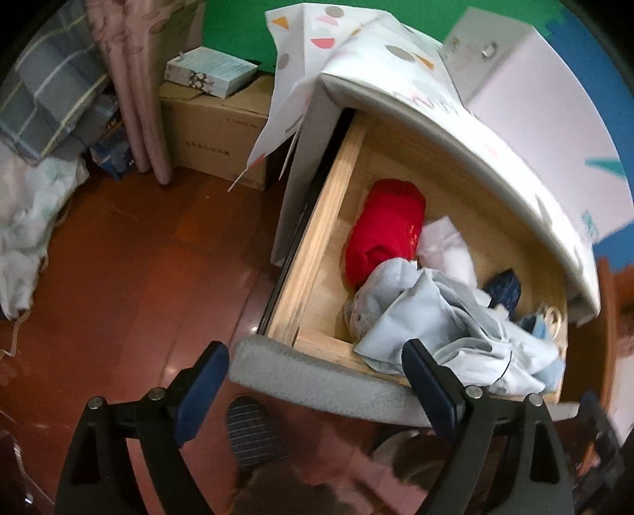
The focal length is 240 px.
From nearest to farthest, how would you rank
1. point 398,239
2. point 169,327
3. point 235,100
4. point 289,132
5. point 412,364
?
1. point 412,364
2. point 289,132
3. point 398,239
4. point 235,100
5. point 169,327

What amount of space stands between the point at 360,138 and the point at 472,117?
0.104 meters

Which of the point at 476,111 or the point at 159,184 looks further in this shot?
the point at 159,184

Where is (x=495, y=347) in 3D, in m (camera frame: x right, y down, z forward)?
(0.105, 0.043, 0.106)

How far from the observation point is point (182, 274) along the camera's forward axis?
477 mm

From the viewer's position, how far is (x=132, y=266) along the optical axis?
0.449 m

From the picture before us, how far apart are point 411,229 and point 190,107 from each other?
17.90 inches

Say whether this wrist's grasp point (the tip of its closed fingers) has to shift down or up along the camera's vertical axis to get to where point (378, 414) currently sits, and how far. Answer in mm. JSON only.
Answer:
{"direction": "down", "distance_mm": 31}

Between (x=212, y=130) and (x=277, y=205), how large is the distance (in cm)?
24.4

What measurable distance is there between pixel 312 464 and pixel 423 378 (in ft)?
1.733

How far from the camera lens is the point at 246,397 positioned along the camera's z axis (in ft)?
1.391

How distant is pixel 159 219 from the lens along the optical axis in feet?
1.617

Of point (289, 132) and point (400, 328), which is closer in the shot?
point (400, 328)

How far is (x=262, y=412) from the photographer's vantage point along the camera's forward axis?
1.323ft

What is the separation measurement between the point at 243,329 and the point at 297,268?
1.281 ft

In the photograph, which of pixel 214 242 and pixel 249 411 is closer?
pixel 249 411

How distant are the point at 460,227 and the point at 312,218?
0.241m

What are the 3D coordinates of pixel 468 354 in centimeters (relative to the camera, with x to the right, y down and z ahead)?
(8.4, 4.5, 10.8)

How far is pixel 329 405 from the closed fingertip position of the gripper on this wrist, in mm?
43

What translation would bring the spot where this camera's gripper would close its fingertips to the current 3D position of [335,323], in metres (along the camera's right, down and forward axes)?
(0.019, 0.009, 0.072)

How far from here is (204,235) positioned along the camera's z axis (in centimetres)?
51.1

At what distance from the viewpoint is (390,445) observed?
402 millimetres

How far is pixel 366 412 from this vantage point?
96 mm

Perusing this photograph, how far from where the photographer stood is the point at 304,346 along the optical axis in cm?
12.6

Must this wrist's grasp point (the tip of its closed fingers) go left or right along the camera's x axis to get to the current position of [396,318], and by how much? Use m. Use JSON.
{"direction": "right", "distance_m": 0.044}

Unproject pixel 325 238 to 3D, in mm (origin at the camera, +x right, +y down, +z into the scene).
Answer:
(7, -21, 147)

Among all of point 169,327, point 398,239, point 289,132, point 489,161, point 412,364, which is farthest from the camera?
point 169,327
